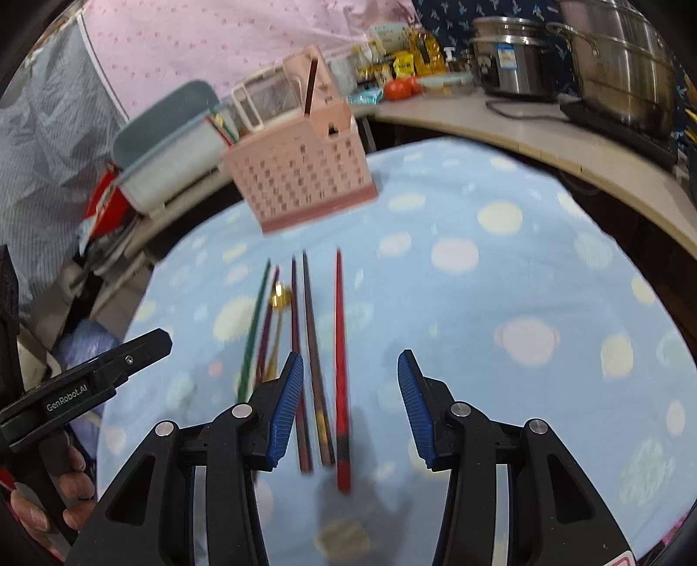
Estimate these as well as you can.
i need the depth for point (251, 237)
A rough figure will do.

16 inches.

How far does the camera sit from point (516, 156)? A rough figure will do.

14 inches.

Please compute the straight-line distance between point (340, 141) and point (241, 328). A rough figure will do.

10 inches.

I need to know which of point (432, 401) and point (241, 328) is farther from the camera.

Point (241, 328).

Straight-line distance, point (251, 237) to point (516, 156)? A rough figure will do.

18 inches.

